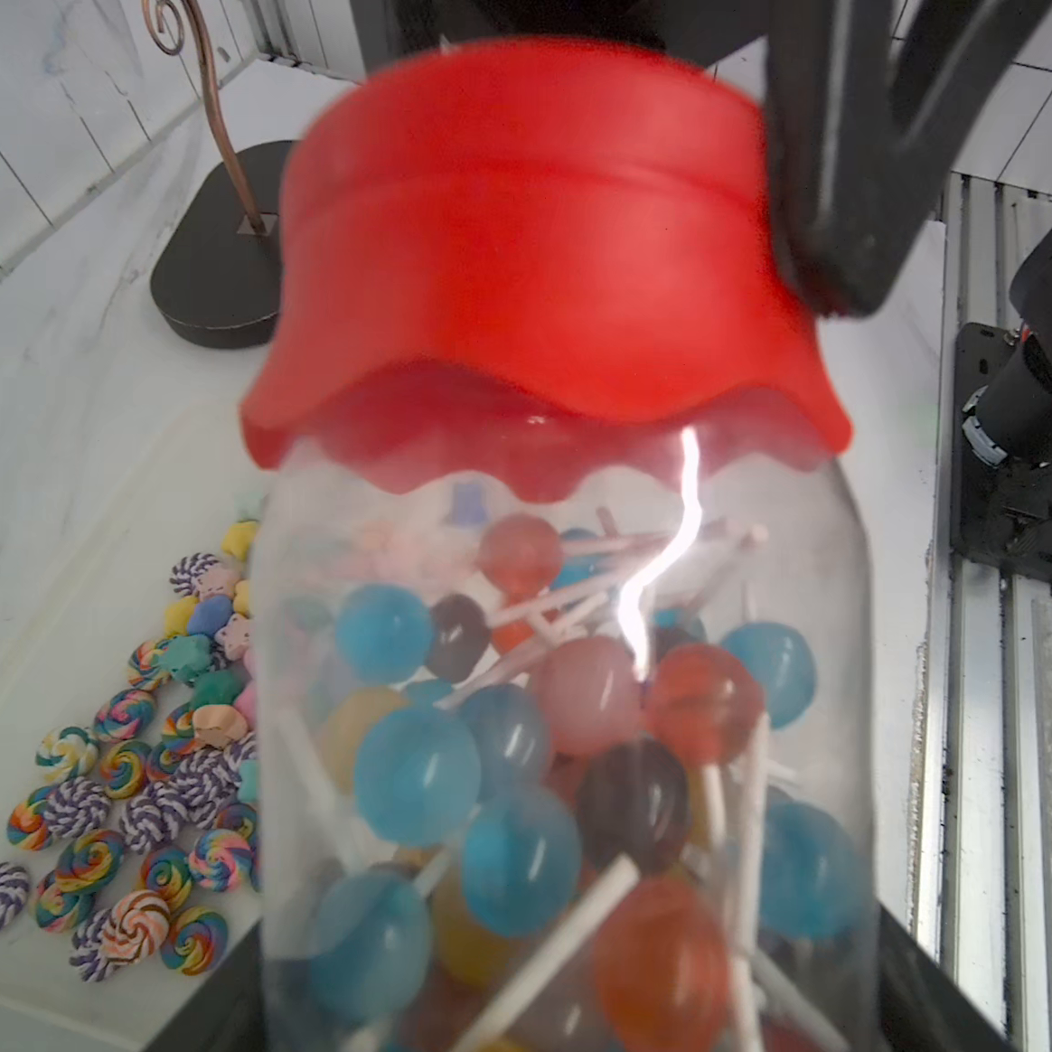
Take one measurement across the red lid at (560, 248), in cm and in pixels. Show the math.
Actual size ≈ 5.0 cm
Opposite edges: (283, 256), (770, 243)
Size in pixels = √((770 − 283)² + (256 − 243)²) = 487 px
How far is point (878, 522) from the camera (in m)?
0.388
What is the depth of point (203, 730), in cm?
29.0
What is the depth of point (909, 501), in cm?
39.6
